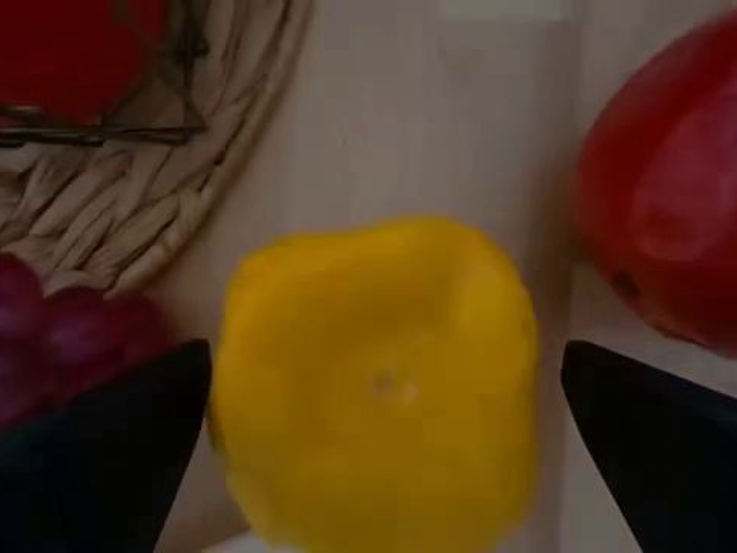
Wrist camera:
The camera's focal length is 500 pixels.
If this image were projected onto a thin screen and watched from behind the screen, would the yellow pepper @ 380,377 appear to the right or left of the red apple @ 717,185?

right

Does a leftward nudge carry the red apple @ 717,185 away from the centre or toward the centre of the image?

toward the centre

